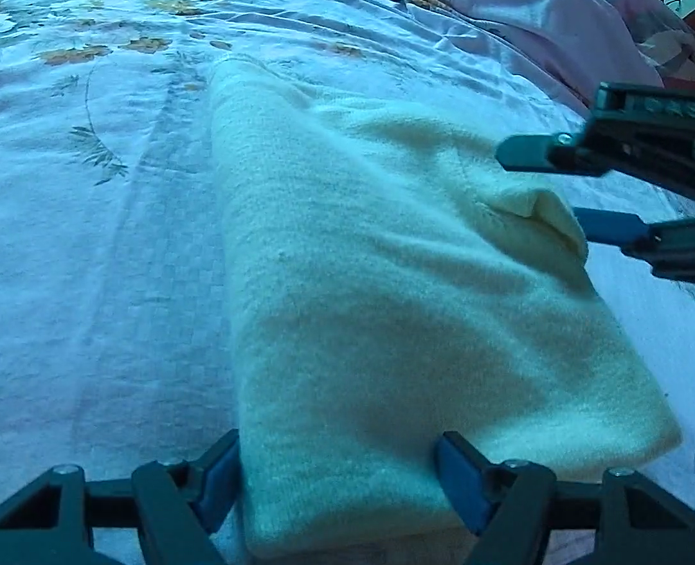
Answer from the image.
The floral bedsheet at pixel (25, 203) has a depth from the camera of 7.3 inches.
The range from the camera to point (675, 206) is 22.6 inches.
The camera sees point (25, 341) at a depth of 5.5 inches.
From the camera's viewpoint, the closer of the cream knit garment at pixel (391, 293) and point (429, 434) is point (429, 434).
